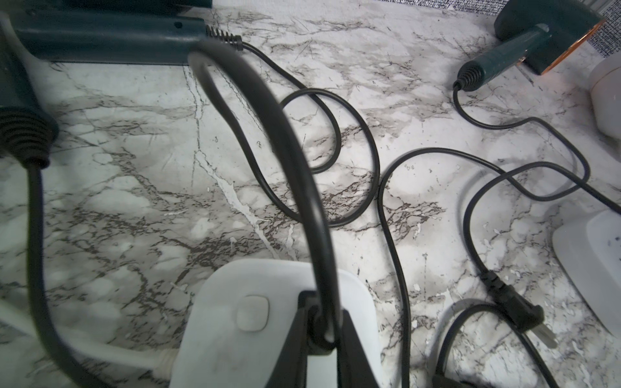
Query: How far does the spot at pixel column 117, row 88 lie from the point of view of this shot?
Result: 16.2 centimetres
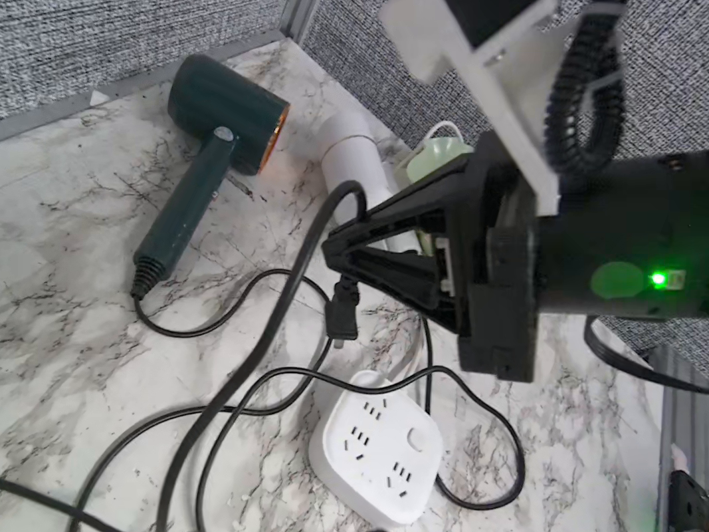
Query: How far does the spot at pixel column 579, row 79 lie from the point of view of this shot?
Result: 14.6 centimetres
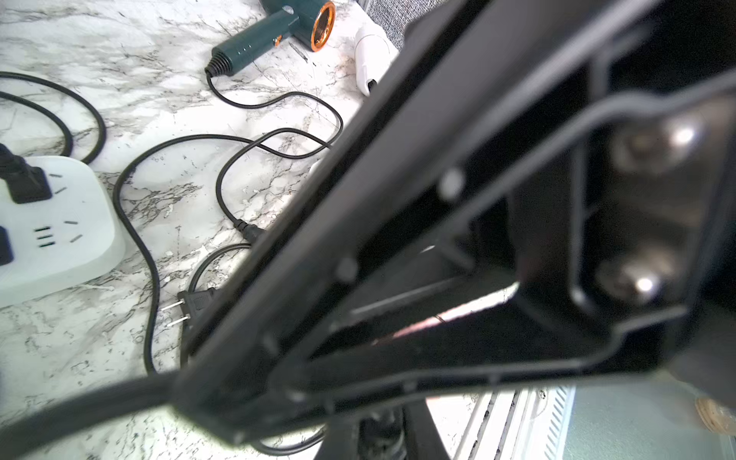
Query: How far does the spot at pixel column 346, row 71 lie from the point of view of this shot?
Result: 48.3 centimetres
